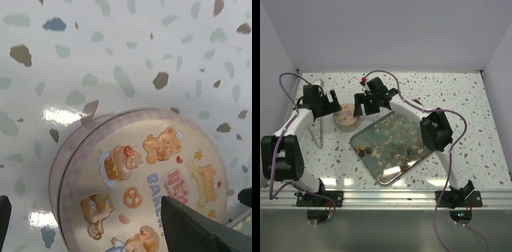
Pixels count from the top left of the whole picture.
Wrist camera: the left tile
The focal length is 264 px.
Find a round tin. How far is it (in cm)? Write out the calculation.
Pixel: (149, 195)
Edges: (55, 216), (226, 181)
Span in the image = sqrt((226 - 55)**2 + (216 - 181)**2) = 175 px
Real span ~ 13.3 cm
Depth = focal length * real span / span in the image = 264 * 13.3 / 175 = 20.1 cm
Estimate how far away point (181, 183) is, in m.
0.192
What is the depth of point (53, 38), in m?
0.221
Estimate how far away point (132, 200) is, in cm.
18.1
